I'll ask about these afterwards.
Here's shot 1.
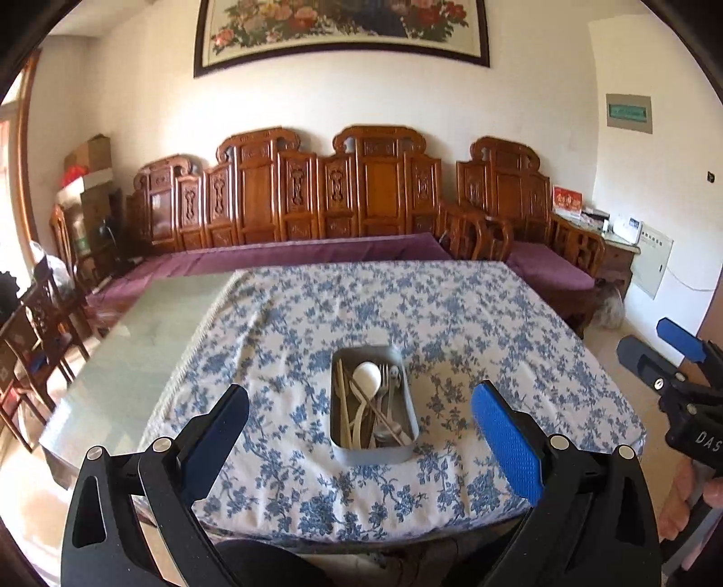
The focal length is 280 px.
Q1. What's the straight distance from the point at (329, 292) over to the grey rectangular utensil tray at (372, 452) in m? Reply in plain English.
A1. roughly 0.514 meters

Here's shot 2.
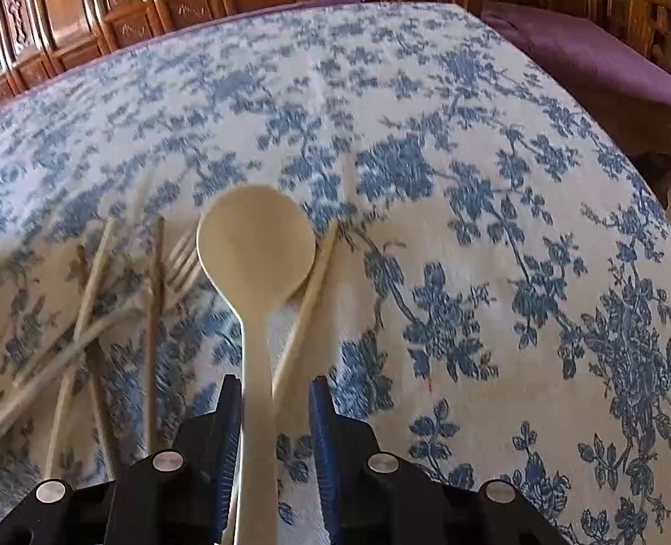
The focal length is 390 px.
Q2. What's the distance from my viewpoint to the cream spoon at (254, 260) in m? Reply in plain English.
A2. The cream spoon at (254, 260) sits about 0.171 meters away.

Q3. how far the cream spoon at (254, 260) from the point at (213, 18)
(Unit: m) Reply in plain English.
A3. About 1.213 meters apart.

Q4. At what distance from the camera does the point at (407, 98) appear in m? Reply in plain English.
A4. Approximately 0.287 meters.

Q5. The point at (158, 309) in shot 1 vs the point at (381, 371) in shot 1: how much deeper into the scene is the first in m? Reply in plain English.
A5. That's about 0.206 meters.

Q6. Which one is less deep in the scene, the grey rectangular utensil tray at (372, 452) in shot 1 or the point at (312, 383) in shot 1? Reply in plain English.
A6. The grey rectangular utensil tray at (372, 452) in shot 1 is nearer.

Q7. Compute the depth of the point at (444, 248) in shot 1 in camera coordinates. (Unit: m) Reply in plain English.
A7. Estimated at 1.389 meters.

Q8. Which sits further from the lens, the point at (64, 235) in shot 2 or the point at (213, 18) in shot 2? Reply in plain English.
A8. The point at (213, 18) in shot 2 is further.

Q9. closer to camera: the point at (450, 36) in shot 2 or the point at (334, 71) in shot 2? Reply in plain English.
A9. The point at (334, 71) in shot 2 is closer to the camera.

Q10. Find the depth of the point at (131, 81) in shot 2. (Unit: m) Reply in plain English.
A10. Maybe 0.412 meters.

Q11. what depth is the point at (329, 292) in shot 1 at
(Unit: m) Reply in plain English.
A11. It's roughly 0.777 meters from the lens.

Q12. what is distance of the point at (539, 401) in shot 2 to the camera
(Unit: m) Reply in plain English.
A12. Somewhere near 0.136 meters.

